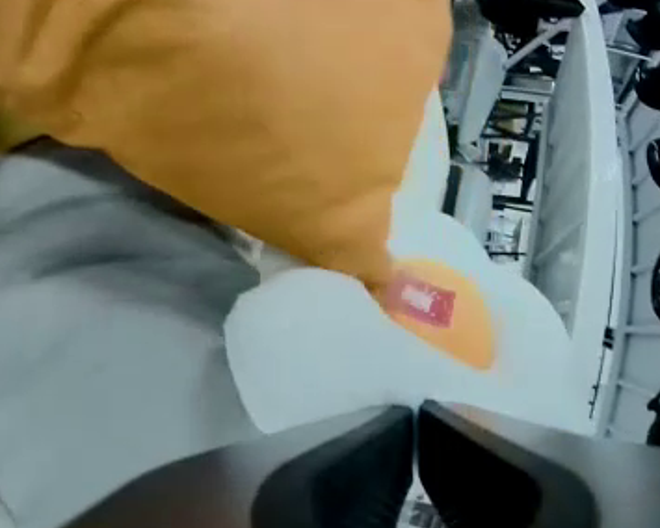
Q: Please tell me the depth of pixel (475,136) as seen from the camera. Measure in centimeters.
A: Roughly 91.6 centimeters.
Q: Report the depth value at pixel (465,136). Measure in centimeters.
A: Roughly 91.0 centimeters.
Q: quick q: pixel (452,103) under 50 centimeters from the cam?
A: No.
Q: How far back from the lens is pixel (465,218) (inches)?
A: Roughly 24.2 inches.
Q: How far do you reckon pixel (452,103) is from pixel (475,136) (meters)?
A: Roughly 0.172 meters.
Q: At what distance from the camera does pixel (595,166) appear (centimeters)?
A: Roughly 31.3 centimeters.
